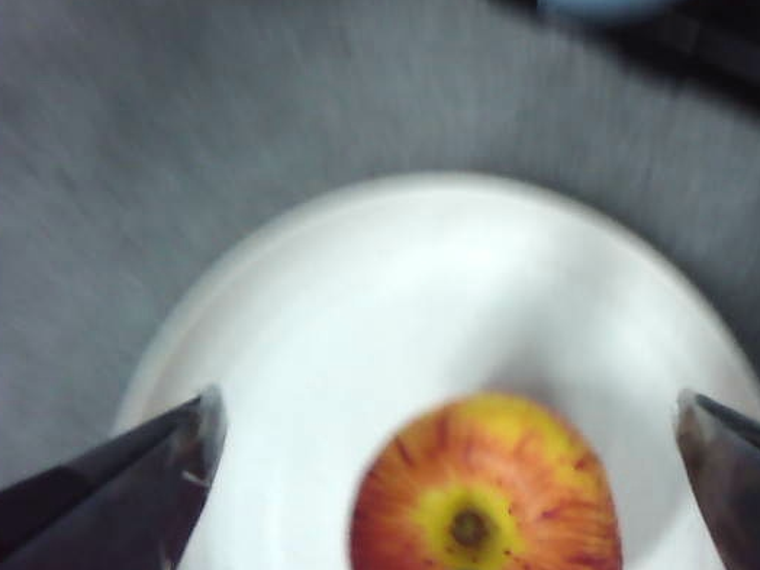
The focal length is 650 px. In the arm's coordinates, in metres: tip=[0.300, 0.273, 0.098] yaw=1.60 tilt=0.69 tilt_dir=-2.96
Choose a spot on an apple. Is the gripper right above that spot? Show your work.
Apple: at (490, 490)
Where the gripper would land: (464, 419)
Offset right in the picture ~ 0.007 m
Offset up in the picture ~ -0.016 m
Picture right, in the arm's axes = (cos(yaw), sin(yaw)) = (cos(1.60), sin(1.60)) = (-0.029, 1.000)
Picture up, in the arm's axes = (-sin(yaw), cos(yaw)) = (-1.000, -0.029)
Move = offset right * picture right + offset up * picture up = 0.007 * (-0.029, 1.000) + (-0.016) * (-1.000, -0.029) = (0.016, 0.007) m
Goal = tip + move = (0.300, 0.273) + (0.016, 0.007) = (0.316, 0.280) m
Length of the move = sqrt(0.016**2 + 0.007**2) = 0.017 m
Lined up (within 0.02 m)? 0.017 < 0.02, so yes
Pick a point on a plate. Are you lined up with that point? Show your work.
Plate: at (401, 295)
Where the gripper would land: (464, 419)
Offset right in the picture ~ -0.027 m
Offset up in the picture ~ 0.047 m
Picture right, in the arm's axes = (cos(yaw), sin(yaw)) = (cos(1.60), sin(1.60)) = (-0.029, 1.000)
Picture up, in the arm's axes = (-sin(yaw), cos(yaw)) = (-1.000, -0.029)
Move = offset right * picture right + offset up * picture up = -0.027 * (-0.029, 1.000) + 0.047 * (-1.000, -0.029) = (-0.046, -0.028) m
Goal = tip + move = (0.300, 0.273) + (-0.046, -0.028) = (0.254, 0.245) m
Length of the move = sqrt((-0.046)**2 + (-0.028)**2) = 0.054 m
Lined up (within 0.02 m)? 0.054 >= 0.02, so no
